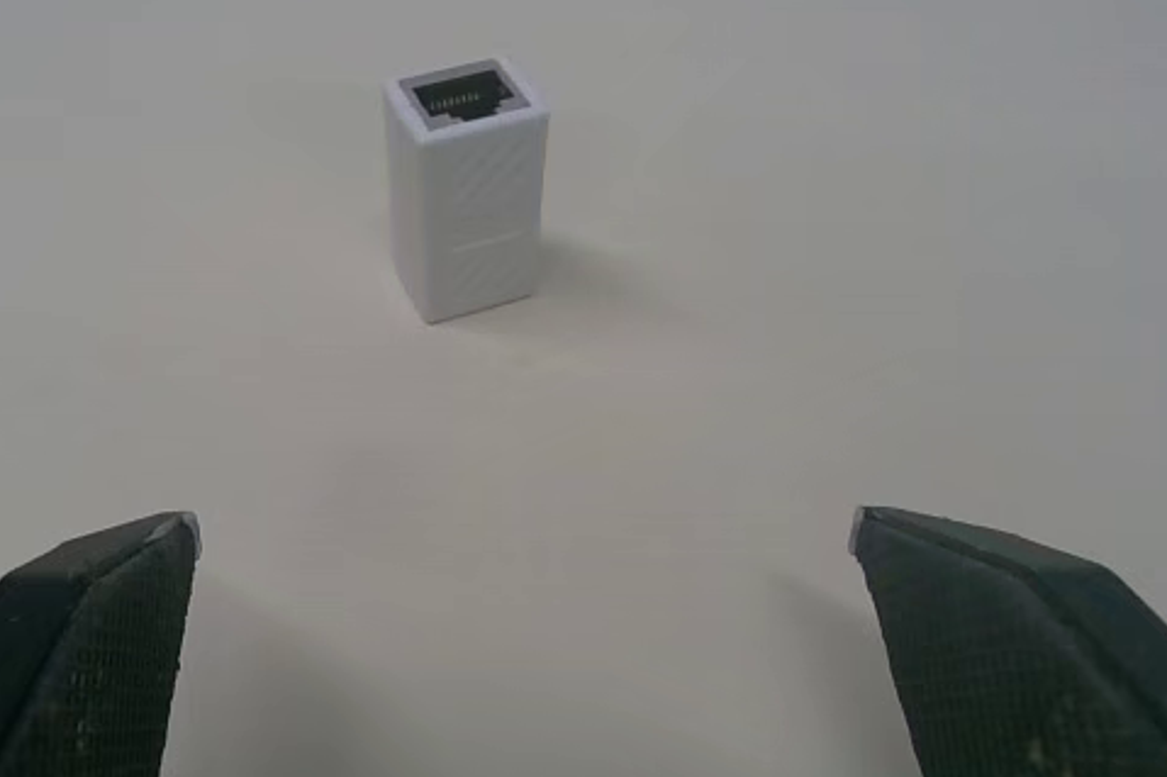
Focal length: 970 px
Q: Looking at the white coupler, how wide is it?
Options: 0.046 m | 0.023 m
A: 0.023 m
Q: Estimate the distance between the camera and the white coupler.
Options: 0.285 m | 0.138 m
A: 0.138 m
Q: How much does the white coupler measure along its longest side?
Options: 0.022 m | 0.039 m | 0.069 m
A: 0.039 m
